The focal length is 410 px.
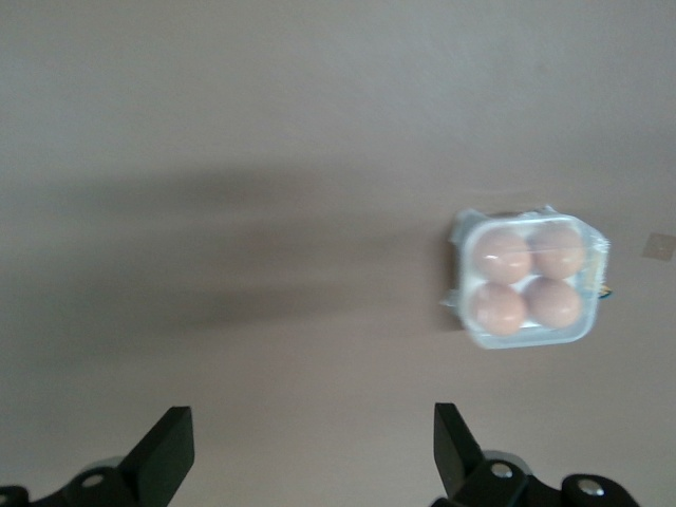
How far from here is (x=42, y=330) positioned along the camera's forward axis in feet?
1.144

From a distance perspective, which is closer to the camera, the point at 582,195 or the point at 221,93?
the point at 221,93

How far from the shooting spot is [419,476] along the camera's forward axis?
0.431m

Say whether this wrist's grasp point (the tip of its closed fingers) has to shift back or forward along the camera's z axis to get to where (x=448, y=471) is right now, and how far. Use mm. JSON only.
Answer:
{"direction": "back", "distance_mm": 35}

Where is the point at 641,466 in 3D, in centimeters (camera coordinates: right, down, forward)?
(33.3, 23.1, 45.0)

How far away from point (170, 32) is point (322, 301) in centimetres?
23.5

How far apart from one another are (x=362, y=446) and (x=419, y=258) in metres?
0.204

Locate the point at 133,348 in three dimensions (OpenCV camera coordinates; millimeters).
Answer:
(-184, 80, 360)

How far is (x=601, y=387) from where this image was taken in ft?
1.355

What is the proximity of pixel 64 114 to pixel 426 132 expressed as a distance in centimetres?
27.1

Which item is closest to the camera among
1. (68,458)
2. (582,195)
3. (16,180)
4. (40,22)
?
(40,22)

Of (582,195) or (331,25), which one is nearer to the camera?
(331,25)

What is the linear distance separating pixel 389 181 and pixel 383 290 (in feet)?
0.315

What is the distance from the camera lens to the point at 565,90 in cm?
32.0

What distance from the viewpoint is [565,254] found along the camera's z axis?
30.5 centimetres

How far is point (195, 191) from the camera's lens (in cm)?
32.2

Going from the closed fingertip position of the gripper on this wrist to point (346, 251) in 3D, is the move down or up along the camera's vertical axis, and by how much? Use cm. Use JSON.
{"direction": "up", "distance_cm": 6.7}

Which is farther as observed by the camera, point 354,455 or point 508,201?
point 354,455

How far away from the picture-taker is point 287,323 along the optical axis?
14.33 inches

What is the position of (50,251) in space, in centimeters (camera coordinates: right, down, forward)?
(-23.6, -0.5, 32.8)

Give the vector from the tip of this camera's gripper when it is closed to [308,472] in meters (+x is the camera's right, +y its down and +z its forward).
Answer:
(-0.023, 0.158, 0.254)

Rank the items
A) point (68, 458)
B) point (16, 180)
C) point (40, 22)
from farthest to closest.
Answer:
point (68, 458), point (16, 180), point (40, 22)

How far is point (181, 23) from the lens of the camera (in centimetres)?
28.5

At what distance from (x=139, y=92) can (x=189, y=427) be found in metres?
0.253

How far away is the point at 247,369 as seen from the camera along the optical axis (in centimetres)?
37.5

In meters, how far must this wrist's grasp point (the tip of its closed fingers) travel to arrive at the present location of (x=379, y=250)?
0.202

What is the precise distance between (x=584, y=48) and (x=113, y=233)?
1.301ft
